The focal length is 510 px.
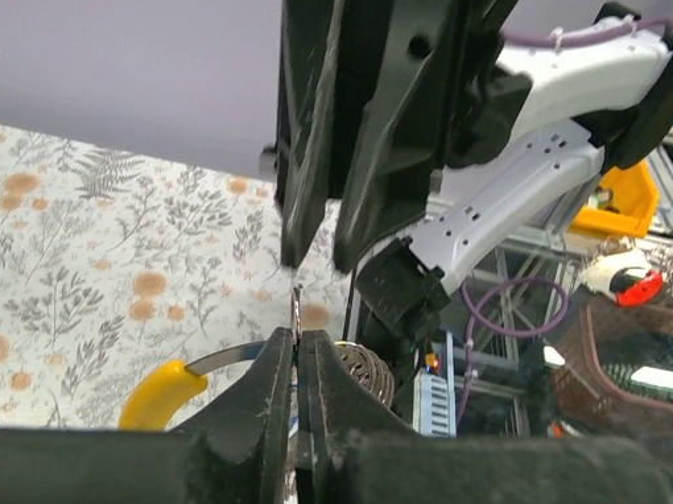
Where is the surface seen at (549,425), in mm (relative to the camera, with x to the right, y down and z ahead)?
(237, 194, 575)

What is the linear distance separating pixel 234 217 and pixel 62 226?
0.226 m

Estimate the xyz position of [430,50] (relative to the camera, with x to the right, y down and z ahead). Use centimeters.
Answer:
(3.1, -6.6, 17.2)

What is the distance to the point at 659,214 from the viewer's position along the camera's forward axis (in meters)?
0.931

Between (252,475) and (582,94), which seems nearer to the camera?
(252,475)

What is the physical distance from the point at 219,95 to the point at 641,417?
27.44 inches

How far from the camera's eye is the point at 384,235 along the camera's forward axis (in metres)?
0.188

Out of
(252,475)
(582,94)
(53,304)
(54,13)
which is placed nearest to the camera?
(252,475)

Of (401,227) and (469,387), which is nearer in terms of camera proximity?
(401,227)

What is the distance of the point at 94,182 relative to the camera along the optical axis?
2.363 ft

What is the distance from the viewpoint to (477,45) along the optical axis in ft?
0.938

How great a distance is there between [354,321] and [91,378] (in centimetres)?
30.2

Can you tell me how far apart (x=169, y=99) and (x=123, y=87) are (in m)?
0.072

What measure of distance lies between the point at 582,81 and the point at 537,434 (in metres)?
0.373

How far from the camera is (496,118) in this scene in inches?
12.46

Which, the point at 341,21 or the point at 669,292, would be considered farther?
the point at 669,292

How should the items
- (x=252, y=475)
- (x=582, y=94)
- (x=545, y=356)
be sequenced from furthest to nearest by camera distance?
1. (x=545, y=356)
2. (x=582, y=94)
3. (x=252, y=475)

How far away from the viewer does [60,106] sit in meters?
0.800

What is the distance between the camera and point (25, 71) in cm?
76.7

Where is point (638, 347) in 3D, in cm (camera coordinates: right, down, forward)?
(39.9, 12.7, 69.3)

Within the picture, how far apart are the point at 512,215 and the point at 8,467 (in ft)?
1.644

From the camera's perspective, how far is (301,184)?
0.154 m

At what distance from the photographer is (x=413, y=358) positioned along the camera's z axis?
59.4 cm
